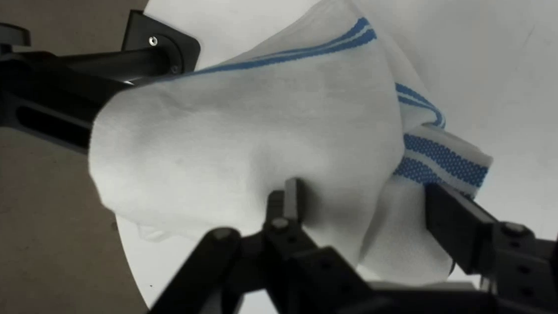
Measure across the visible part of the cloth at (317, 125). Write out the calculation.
Real span ≈ 17.0 cm
Endpoints: (138, 87), (489, 163)
Span in the image = √((489 − 138)² + (163 − 87)²) = 359 px
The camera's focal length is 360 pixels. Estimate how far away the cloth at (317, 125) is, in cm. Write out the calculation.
Depth = focal length × real span ÷ span in the image = 360 × 17.0 ÷ 359 = 17.0 cm
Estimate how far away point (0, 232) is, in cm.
168.2
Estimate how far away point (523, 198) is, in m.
0.414
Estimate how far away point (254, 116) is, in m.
0.164
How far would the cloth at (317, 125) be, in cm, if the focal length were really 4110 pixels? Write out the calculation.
Depth = focal length × real span ÷ span in the image = 4110 × 17.0 ÷ 359 = 194.6 cm
